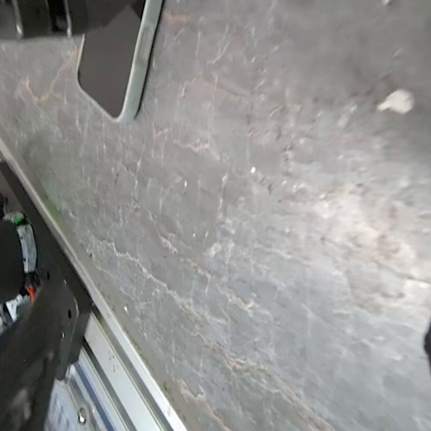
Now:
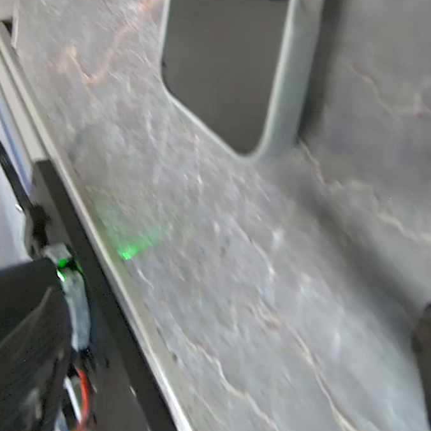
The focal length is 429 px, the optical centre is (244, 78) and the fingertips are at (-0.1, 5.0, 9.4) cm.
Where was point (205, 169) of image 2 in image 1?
[107, 140]
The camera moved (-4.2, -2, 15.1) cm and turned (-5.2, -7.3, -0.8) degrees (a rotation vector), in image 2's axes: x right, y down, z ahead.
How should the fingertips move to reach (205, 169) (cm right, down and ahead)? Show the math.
Match in image 1: (107, 140)
Lens distortion: small
With the camera's turn undone = (107, 140) rotated by (5.2, 7.3, 0.8) degrees = (166, 98)
Disparity in y = 98 - 169 = -71 px
Pixels from centre = 98 - 78 = 20 px
Depth = (focal length * move down - pixels from centre * move ahead) / disparity = (429 * (-2) - 20 * 15.1) / (-71) = (-858 - 302) / (-71) = -1160 / (-71) = 16.3 cm
Right of the camera ~ -1.5 cm
Down from the camera ~ 3.3 cm
From the fingertips = (right, down, depth) - fingertips = (-1.5, 3.3, 16.3) - (-0.1, 5.0, 9.4) = (-1.4, -1.7, 6.9) cm
If I closed now, would that point be between the fingertips? no
